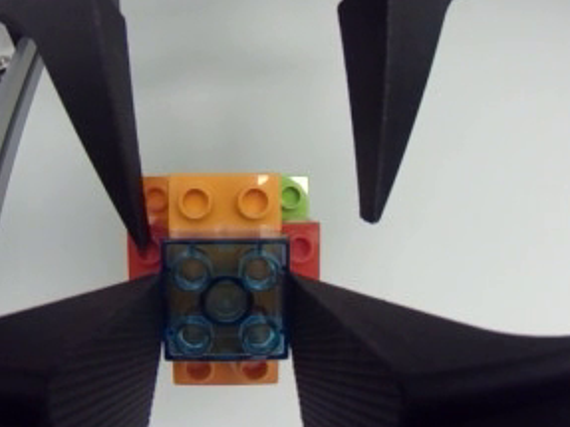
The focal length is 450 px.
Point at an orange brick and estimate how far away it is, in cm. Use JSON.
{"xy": [225, 205], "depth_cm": 13.0}
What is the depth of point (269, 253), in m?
0.114
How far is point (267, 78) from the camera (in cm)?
40.0
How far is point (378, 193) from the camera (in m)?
0.132
